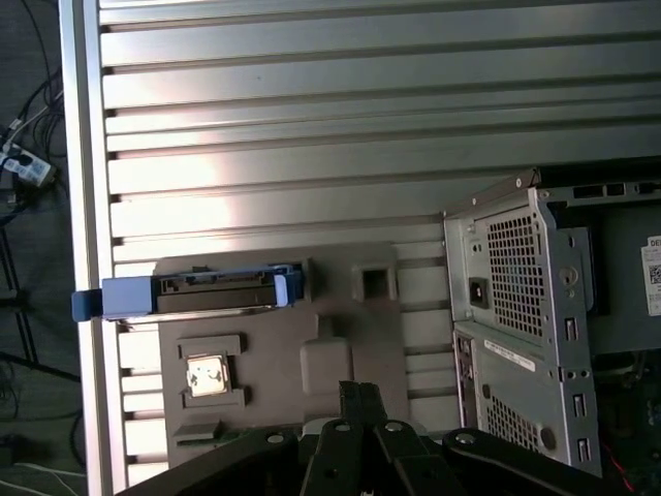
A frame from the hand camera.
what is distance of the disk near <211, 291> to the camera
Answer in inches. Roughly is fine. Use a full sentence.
The disk near <211, 291> lies at roughly 9 in from the camera.
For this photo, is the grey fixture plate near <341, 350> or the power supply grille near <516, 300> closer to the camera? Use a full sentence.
Comparing how far the grey fixture plate near <341, 350> and the power supply grille near <516, 300> are from the camera, the nearer is the grey fixture plate.
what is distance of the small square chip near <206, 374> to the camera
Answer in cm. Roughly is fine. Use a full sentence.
The camera is separated from the small square chip near <206, 374> by 35 cm.
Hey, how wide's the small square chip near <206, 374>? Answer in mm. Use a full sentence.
A gripper closing on the small square chip near <206, 374> needs an opening of about 36 mm.
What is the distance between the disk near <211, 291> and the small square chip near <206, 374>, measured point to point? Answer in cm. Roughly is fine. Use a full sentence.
The disk near <211, 291> and the small square chip near <206, 374> are 16 cm apart.
